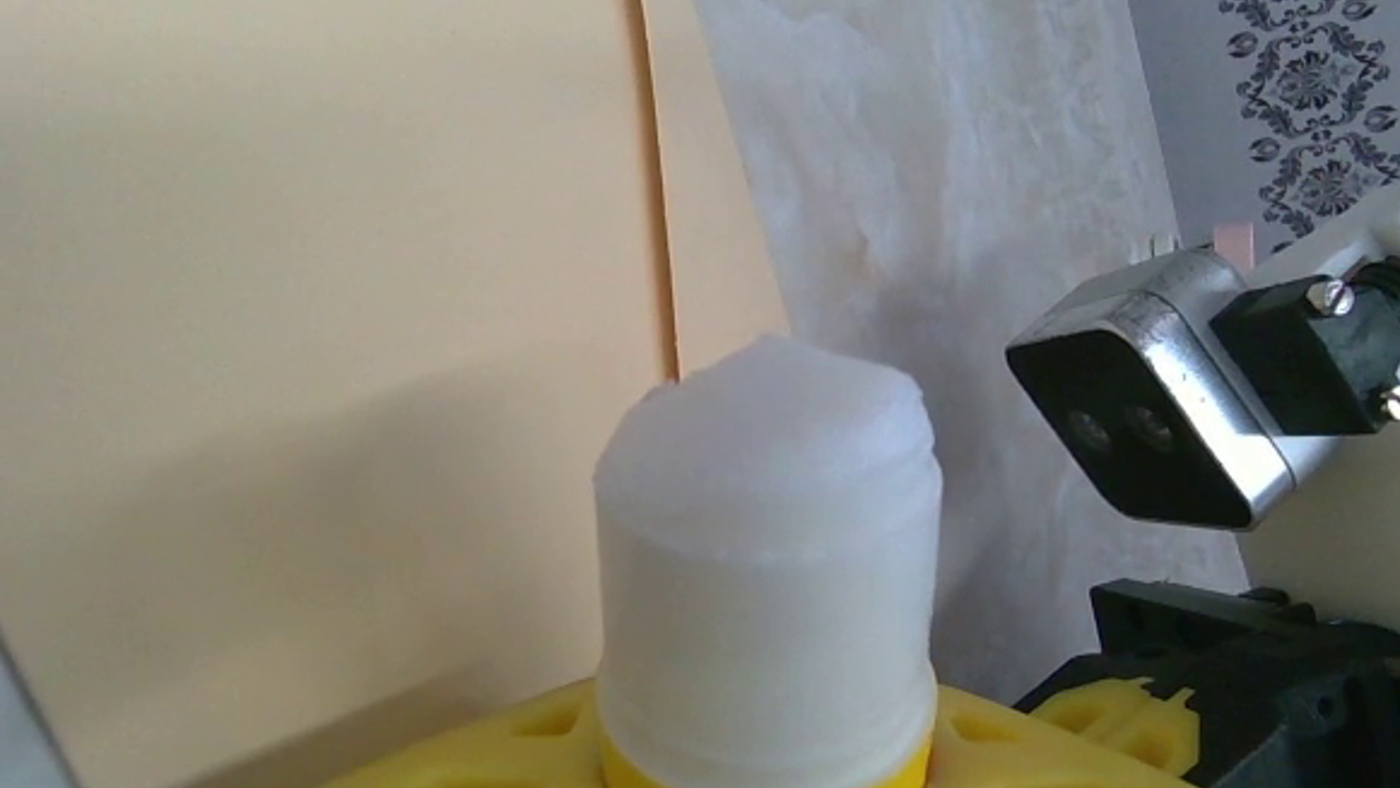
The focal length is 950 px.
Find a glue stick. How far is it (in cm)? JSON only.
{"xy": [767, 487], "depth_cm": 5.7}
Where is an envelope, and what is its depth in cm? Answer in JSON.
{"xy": [367, 222], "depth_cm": 9.4}
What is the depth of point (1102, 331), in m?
0.146
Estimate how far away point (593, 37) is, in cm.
12.7
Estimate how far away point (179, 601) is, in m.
0.074
